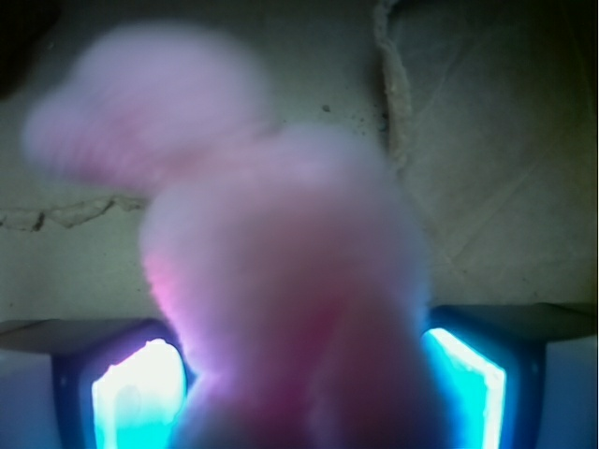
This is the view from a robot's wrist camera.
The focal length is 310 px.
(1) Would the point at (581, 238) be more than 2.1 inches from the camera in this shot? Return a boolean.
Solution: true
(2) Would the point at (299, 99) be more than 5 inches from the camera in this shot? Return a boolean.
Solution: false
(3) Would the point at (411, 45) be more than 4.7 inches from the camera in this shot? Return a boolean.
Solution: false
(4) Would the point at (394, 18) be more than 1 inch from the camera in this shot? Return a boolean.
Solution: true
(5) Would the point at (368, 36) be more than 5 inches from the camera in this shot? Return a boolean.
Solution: false
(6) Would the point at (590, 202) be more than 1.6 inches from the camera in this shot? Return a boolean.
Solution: true
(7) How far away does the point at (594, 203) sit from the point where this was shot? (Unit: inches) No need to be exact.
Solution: That's 3 inches.
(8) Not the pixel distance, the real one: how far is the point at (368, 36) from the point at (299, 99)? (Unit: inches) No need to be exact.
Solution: About 1 inch, straight-line.
